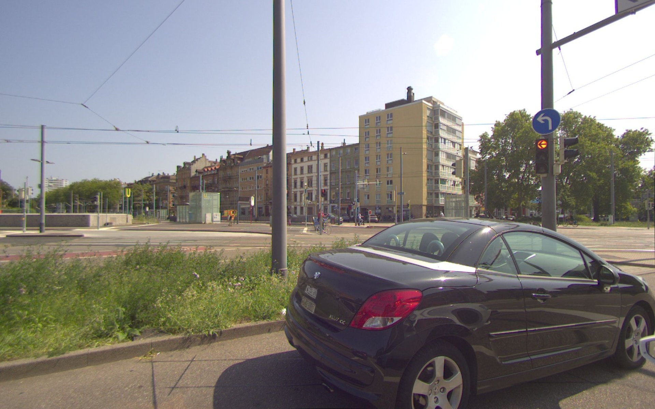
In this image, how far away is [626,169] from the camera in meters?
59.8

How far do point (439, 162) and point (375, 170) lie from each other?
42.8 ft

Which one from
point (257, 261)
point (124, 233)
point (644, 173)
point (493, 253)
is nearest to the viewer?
point (493, 253)

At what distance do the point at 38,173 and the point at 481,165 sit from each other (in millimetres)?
63545

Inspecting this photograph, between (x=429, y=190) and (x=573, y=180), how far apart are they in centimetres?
2403

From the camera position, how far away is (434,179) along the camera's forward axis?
229ft

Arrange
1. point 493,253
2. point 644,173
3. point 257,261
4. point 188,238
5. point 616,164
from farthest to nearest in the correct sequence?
point 644,173, point 616,164, point 188,238, point 257,261, point 493,253

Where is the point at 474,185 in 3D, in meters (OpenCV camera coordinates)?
(26.48, -3.79, 61.83)

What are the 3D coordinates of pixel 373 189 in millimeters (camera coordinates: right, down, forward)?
(9379, -3662, 72675)

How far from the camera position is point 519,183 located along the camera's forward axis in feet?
195

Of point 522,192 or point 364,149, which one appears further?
point 364,149

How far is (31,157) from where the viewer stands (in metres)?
22.5

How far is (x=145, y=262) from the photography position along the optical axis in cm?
613

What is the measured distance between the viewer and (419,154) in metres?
65.3

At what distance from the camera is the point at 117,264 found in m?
5.85

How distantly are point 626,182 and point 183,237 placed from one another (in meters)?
74.5

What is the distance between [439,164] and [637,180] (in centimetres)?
3529

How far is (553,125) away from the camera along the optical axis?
26.2 feet

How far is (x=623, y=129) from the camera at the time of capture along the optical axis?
63937 millimetres

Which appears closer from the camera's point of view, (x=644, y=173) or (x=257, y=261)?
(x=257, y=261)

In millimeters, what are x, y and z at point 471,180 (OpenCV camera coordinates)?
(25928, -4583, 61528)

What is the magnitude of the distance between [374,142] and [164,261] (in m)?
69.3

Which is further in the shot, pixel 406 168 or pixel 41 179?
pixel 406 168
